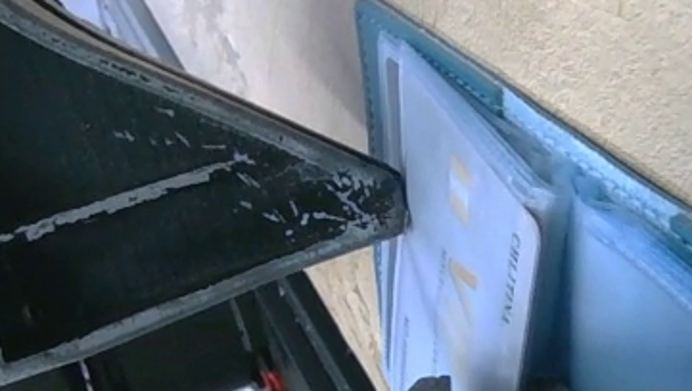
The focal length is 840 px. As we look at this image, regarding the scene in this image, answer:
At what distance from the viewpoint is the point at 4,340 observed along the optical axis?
0.511 ft

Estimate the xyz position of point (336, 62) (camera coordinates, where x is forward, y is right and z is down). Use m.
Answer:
(0.215, -0.002, -0.033)

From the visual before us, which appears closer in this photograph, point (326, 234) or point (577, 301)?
point (577, 301)

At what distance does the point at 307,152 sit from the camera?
16.8 centimetres

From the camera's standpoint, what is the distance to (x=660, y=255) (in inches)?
4.03

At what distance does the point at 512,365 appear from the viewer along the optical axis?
5.35 inches

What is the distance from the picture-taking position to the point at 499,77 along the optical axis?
0.14 meters

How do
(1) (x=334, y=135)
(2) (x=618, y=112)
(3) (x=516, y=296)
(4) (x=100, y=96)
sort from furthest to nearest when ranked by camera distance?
(1) (x=334, y=135) > (4) (x=100, y=96) > (3) (x=516, y=296) > (2) (x=618, y=112)

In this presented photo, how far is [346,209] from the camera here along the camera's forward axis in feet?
0.56

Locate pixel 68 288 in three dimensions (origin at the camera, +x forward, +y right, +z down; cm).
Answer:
(16.5, -5.1, 1.8)

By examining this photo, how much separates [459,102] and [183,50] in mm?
294

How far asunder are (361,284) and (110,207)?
0.11m

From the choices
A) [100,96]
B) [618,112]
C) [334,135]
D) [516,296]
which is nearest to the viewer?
[618,112]

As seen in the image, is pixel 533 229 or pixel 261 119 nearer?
pixel 533 229

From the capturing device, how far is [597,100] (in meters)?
0.11

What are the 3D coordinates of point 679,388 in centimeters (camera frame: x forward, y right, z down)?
(10.2, 4.4, 2.5)

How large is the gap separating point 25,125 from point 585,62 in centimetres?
10.2

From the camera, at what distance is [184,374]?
361 millimetres

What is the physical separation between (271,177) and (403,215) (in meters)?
0.03

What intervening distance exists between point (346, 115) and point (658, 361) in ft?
0.43

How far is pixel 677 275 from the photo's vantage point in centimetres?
10.0

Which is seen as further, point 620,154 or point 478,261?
point 478,261
